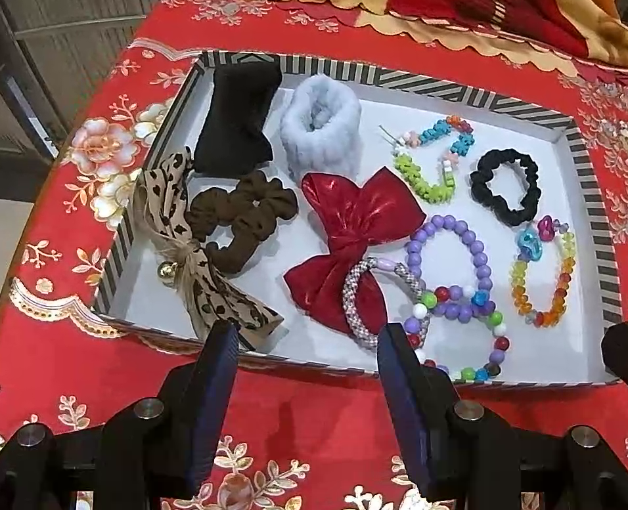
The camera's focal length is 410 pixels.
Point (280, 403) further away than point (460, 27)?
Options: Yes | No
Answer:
No
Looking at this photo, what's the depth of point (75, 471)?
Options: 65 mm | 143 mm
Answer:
65 mm
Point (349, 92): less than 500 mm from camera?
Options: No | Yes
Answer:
Yes
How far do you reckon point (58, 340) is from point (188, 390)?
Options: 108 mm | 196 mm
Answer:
196 mm
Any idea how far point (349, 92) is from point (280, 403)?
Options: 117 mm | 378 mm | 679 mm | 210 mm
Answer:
210 mm
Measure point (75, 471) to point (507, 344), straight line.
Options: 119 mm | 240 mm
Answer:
240 mm
